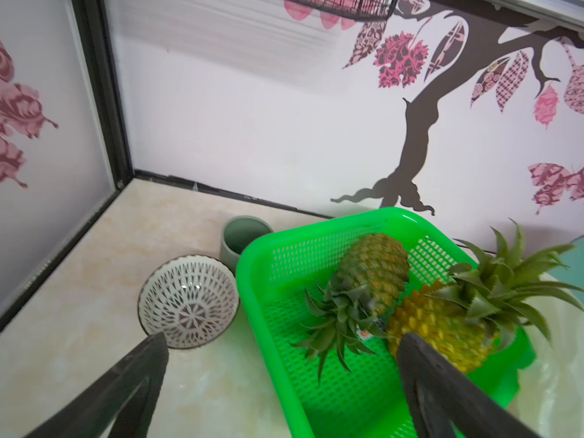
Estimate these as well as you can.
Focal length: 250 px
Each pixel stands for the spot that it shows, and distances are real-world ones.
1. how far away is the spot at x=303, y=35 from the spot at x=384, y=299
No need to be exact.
39 cm
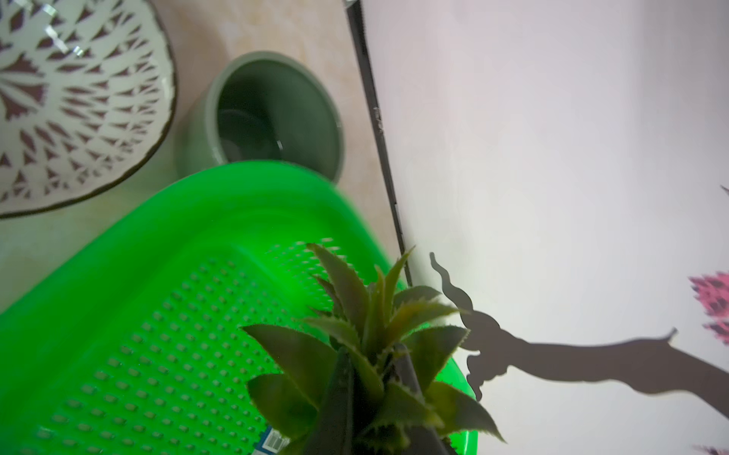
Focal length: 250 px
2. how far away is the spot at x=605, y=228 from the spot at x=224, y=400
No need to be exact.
34 cm
